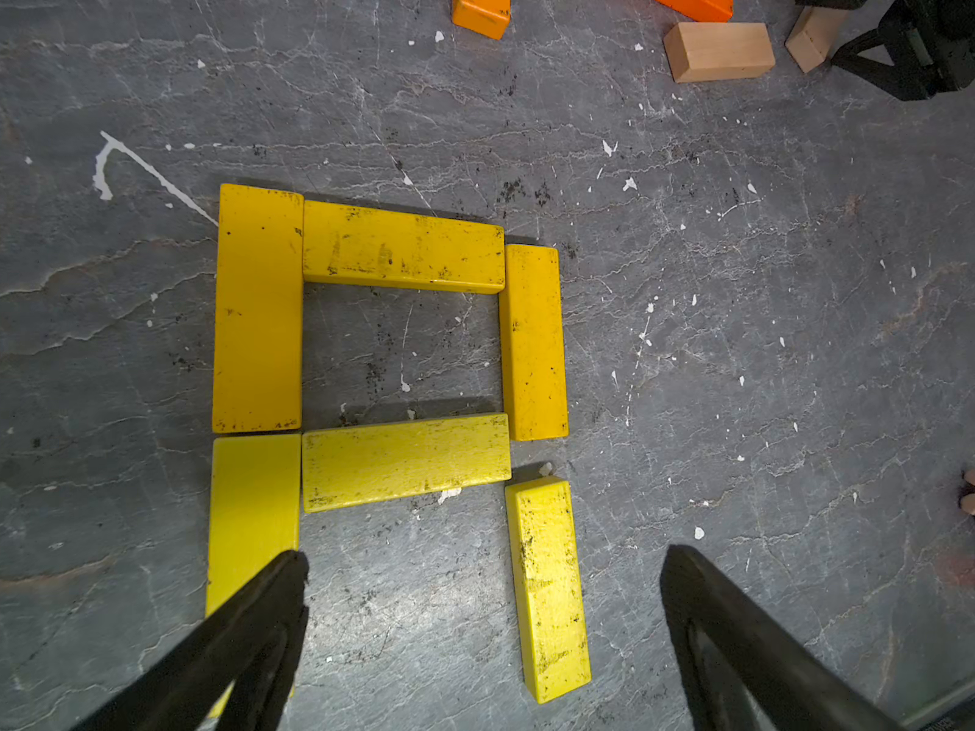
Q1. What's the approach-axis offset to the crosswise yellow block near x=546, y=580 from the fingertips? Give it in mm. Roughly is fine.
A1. 63

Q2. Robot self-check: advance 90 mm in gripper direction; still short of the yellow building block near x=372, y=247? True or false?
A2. true

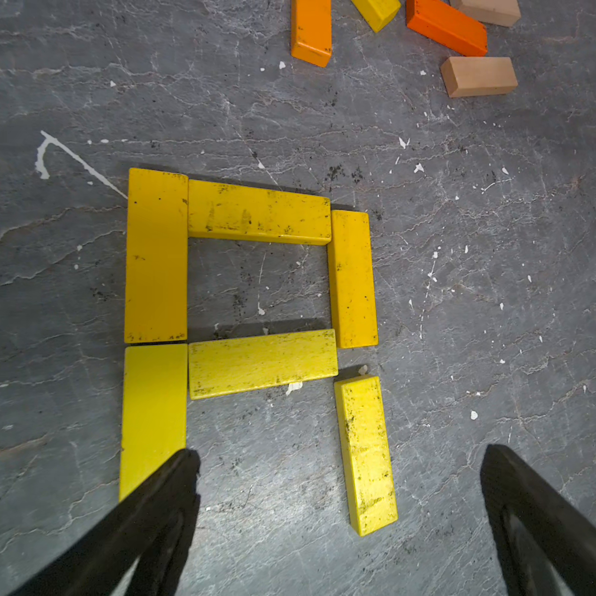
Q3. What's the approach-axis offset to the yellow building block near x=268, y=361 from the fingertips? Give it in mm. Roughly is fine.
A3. 98

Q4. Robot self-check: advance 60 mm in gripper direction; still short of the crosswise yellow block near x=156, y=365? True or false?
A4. true

